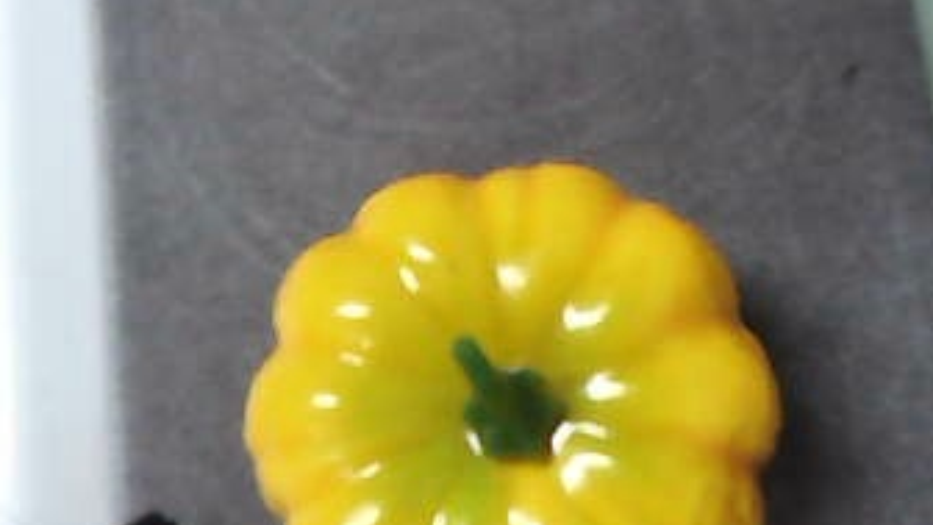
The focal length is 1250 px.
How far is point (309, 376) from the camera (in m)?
0.176
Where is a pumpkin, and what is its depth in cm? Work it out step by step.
Pixel: (512, 426)
Edge pixels: (252, 391), (767, 456)
Span in pixels = √((767 - 252)² + (456 - 391)²) = 519 px
Physical span ≈ 7.5 cm
Depth = focal length · physical span / span in pixels = 1250 · 7.5 / 519 = 18.1 cm
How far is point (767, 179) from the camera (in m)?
0.235
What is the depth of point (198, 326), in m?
0.227
